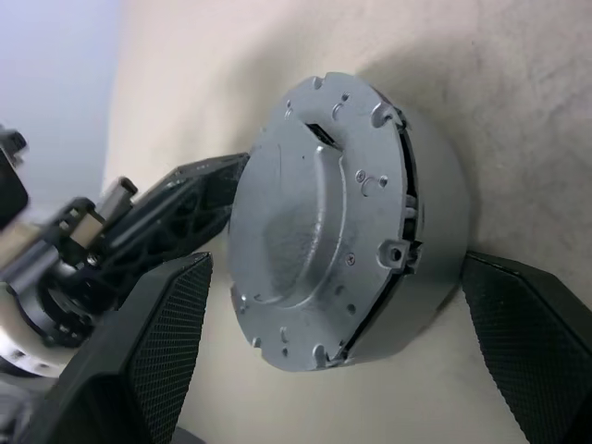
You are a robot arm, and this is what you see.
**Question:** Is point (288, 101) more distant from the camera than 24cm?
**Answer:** no

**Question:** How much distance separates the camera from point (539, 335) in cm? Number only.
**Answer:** 7

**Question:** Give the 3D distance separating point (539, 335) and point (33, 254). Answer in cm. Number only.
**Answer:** 17

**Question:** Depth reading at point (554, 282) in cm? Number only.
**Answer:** 7

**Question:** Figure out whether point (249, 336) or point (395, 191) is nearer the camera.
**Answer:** point (395, 191)

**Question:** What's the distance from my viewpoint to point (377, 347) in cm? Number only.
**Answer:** 9

